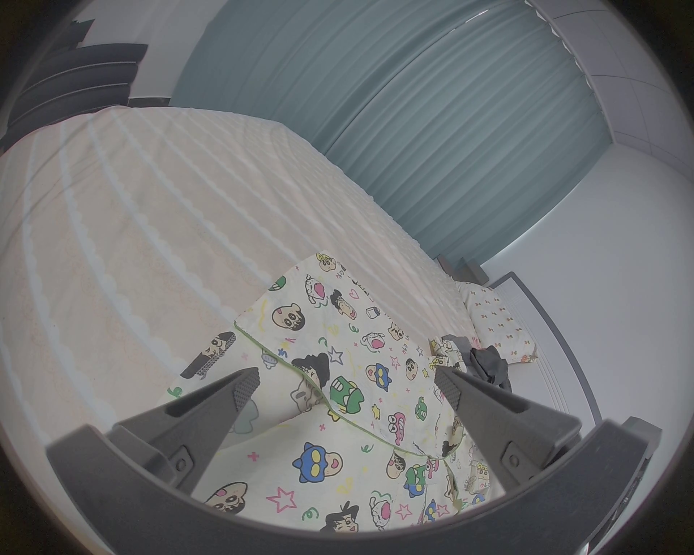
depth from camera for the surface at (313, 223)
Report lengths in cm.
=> It's 43.0 cm away.
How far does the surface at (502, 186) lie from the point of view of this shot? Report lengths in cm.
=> Depth: 114.7 cm.
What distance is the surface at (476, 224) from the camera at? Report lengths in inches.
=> Estimated at 54.4 in.
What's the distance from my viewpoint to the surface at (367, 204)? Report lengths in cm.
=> Roughly 91.5 cm from the viewpoint.
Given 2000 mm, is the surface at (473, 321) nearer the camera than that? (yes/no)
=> Yes
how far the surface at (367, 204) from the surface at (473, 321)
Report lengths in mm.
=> Approximately 913 mm.
